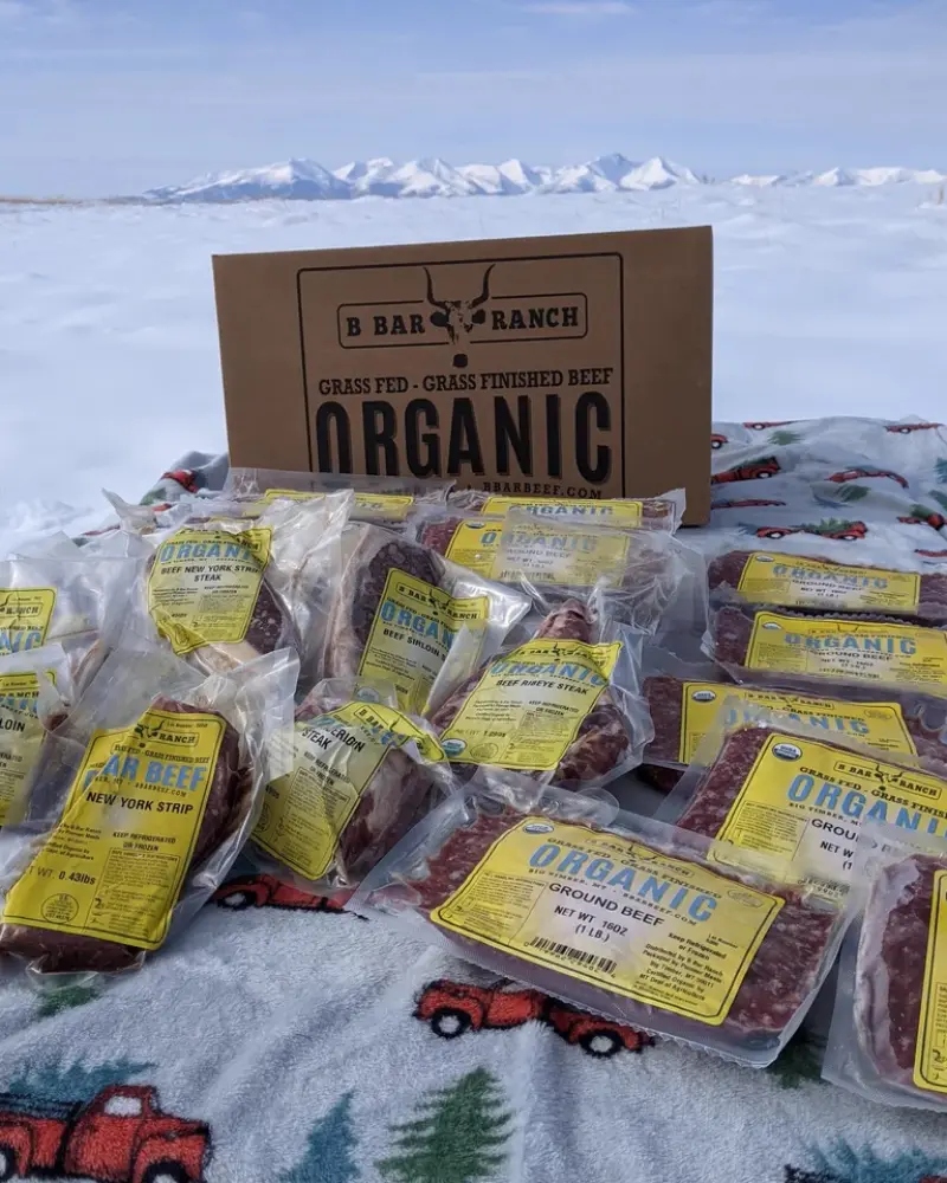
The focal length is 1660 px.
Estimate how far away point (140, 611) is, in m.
0.93
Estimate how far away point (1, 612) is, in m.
0.92
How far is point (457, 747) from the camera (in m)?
0.81
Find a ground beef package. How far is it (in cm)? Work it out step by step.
Location: (610, 916)
Opposite edges: (397, 848), (819, 983)
Apparent size = √((819 - 397)² + (983 - 848)²) = 443 px
Real size ≈ 18.1 cm
Depth = focal length · real size / apparent size = 1660 · 18.1 / 443 = 67.8 cm
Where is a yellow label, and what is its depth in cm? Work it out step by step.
Location: (613, 916)
Opposite edges: (466, 878), (755, 954)
Apparent size = √((755 - 466)² + (954 - 878)²) = 299 px
Real size ≈ 12.1 cm
Depth = focal length · real size / apparent size = 1660 · 12.1 / 299 = 67.2 cm
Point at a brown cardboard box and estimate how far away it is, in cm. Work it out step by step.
Location: (477, 362)
Opposite edges: (221, 355), (708, 369)
Apparent size = √((708 - 221)² + (369 - 355)²) = 487 px
Real size ≈ 36.7 cm
Depth = focal length · real size / apparent size = 1660 · 36.7 / 487 = 125.1 cm
